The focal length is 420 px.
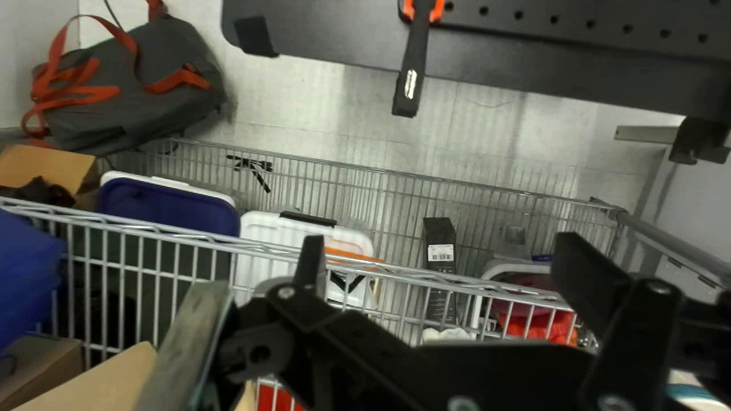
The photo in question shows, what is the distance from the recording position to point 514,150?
1.08 meters

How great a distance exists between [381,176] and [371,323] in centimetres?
102.8

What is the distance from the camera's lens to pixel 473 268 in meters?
1.12

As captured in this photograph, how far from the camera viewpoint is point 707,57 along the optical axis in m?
0.30

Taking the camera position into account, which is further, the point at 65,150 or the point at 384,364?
the point at 65,150

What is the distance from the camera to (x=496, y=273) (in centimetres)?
90.9

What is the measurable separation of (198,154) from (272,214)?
431 mm

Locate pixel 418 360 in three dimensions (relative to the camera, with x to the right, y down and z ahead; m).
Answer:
(0.010, 0.029, 0.079)

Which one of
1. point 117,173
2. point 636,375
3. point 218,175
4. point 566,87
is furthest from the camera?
point 218,175

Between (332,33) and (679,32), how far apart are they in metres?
0.25

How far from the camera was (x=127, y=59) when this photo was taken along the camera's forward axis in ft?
3.28

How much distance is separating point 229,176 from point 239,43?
887mm

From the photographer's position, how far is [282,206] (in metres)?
1.19

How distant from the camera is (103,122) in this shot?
0.93 meters

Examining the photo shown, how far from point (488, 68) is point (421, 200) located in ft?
2.58

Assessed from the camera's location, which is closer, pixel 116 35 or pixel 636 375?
pixel 636 375

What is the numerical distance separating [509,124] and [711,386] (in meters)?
1.02

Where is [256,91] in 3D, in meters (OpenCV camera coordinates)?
(-0.303, -0.317, 1.149)

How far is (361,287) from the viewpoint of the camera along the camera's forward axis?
82.5cm

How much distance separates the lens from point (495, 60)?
0.33m

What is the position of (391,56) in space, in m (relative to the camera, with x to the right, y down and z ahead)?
(0.019, -0.122, 0.338)

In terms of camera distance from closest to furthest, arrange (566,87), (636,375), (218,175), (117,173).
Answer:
(636,375), (566,87), (117,173), (218,175)

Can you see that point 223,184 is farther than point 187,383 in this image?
Yes
